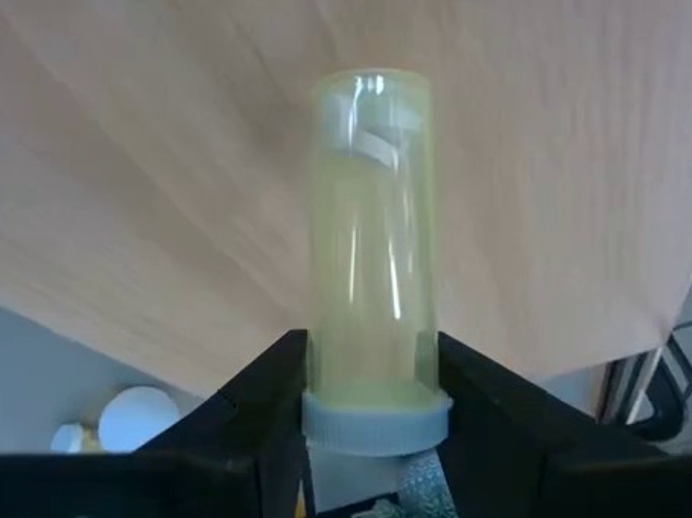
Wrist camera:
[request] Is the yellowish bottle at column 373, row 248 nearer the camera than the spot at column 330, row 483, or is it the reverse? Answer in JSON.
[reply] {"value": "yellowish bottle at column 373, row 248"}
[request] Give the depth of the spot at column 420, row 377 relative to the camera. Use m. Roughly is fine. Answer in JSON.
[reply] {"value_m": 0.08}
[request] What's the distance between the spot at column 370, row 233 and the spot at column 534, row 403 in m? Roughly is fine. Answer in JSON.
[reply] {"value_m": 0.04}
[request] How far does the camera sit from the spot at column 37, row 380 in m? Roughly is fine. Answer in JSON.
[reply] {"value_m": 0.26}
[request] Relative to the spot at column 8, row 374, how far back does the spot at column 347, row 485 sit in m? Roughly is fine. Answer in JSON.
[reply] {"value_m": 0.34}
